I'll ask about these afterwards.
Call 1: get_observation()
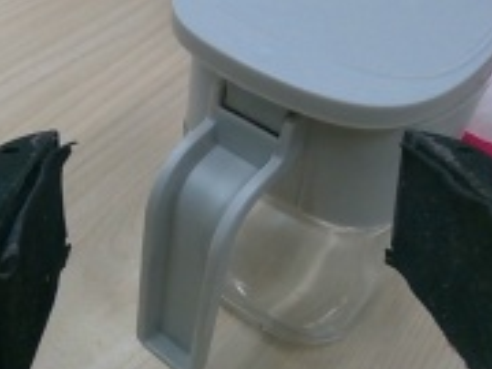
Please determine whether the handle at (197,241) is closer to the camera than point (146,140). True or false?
true

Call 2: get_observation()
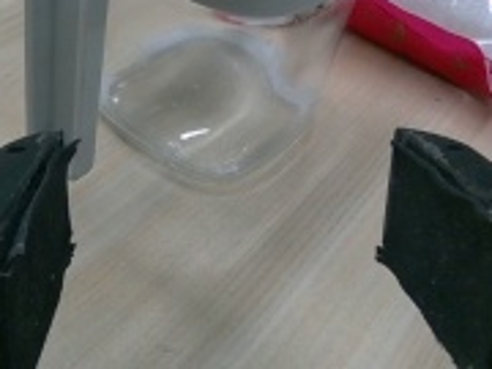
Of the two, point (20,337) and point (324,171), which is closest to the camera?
point (20,337)

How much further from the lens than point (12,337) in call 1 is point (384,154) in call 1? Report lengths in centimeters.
6.5 centimetres

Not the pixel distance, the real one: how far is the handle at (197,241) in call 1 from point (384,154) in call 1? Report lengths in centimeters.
4.7 centimetres

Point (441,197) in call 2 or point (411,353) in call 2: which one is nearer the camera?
point (441,197) in call 2

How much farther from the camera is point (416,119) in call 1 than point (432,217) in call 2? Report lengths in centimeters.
3.7 centimetres

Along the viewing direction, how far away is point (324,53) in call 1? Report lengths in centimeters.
12.9 centimetres

